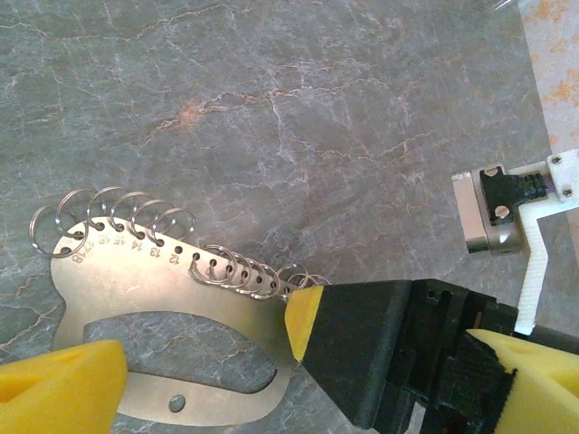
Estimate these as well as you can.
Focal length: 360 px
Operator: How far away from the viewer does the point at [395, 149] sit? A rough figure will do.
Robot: 31cm
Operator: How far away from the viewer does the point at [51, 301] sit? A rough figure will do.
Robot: 15cm
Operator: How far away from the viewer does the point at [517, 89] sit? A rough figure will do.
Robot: 49cm
